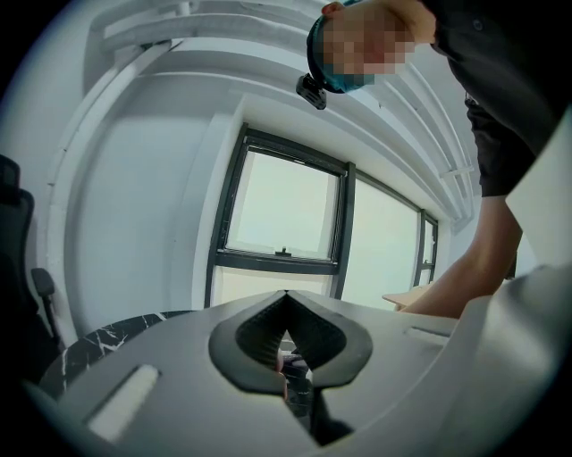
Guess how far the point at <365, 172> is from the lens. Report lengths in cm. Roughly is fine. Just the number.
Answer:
117
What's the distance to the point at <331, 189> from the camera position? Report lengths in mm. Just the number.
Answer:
1098
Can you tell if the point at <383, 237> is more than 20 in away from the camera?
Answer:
yes
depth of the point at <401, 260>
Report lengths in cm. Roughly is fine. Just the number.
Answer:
138
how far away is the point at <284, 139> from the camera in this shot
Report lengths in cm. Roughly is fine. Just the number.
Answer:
92
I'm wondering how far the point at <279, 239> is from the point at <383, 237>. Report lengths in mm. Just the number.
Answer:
1146
